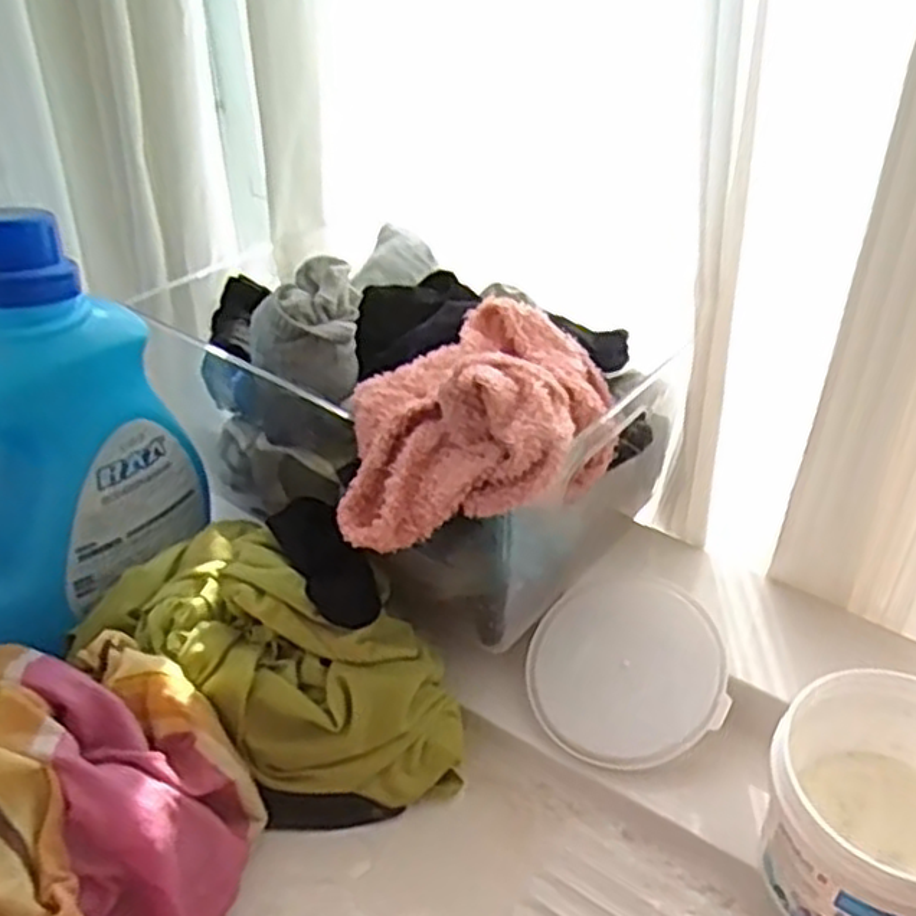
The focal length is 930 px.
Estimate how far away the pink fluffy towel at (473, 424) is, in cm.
52.8
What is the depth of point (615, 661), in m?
0.59
